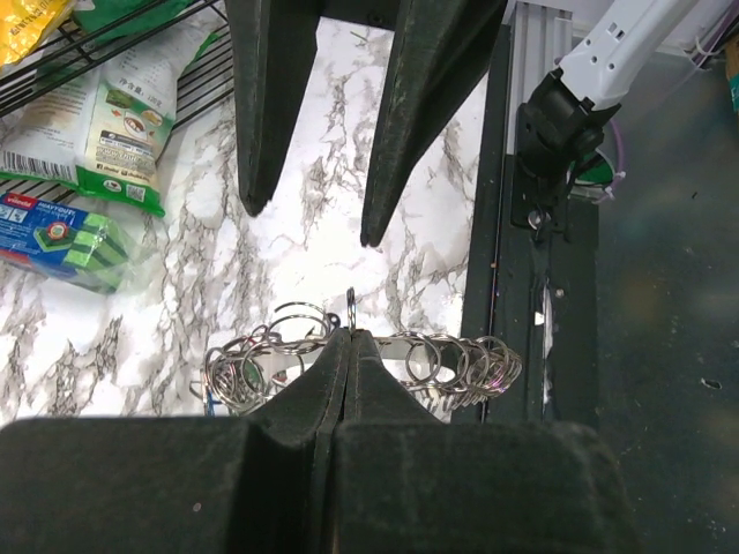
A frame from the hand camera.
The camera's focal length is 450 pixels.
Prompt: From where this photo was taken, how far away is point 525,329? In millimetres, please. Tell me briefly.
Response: From the viewpoint of this photo, point 525,329 is 528 mm away.

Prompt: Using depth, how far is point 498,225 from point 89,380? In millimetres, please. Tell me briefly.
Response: Straight-line distance, point 498,225 to point 89,380: 502 mm.

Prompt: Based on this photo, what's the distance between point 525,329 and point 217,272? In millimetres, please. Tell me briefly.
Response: The 3D distance between point 525,329 and point 217,272 comes to 366 mm.

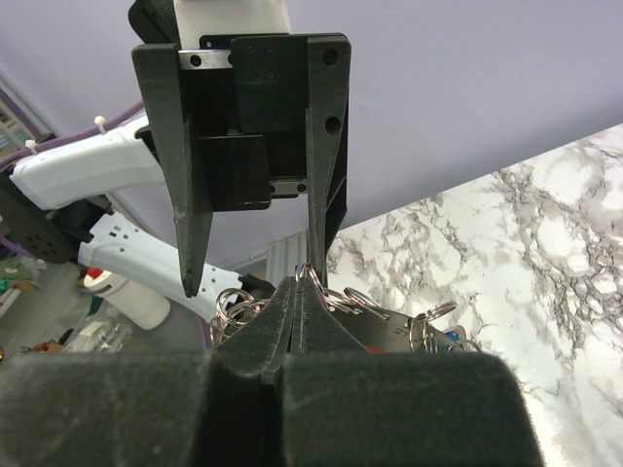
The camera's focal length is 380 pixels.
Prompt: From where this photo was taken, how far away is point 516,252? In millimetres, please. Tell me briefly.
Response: From the viewpoint of this photo, point 516,252 is 547 mm away.

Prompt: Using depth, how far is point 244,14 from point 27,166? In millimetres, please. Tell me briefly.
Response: Straight-line distance, point 244,14 to point 27,166: 310 mm.

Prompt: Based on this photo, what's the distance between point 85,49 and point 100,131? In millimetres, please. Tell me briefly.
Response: The 3D distance between point 85,49 and point 100,131 comes to 329 mm.

